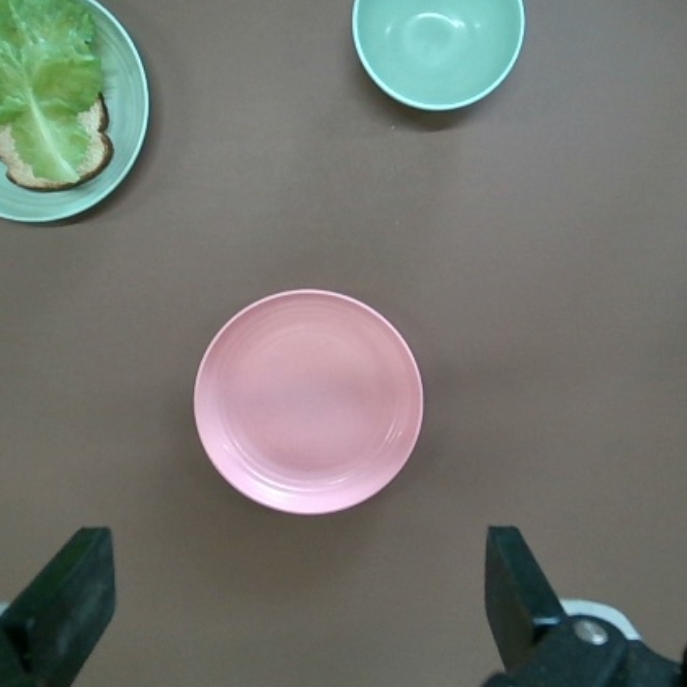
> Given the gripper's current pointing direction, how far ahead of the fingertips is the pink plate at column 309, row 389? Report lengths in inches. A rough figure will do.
16
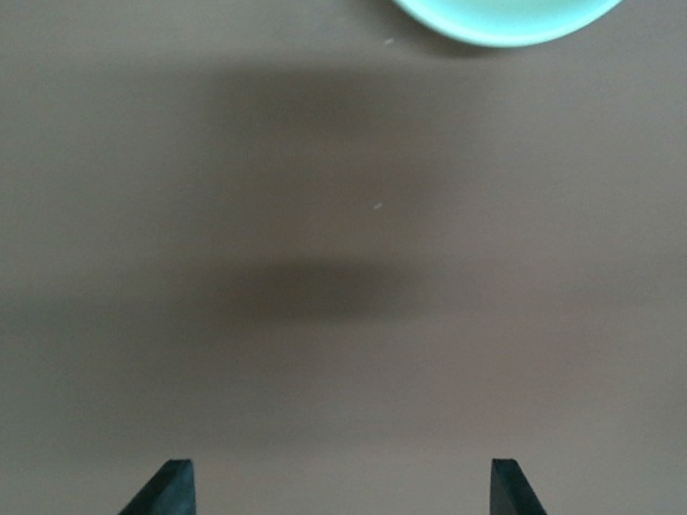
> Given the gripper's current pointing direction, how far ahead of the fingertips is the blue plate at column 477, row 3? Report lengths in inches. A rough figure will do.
3
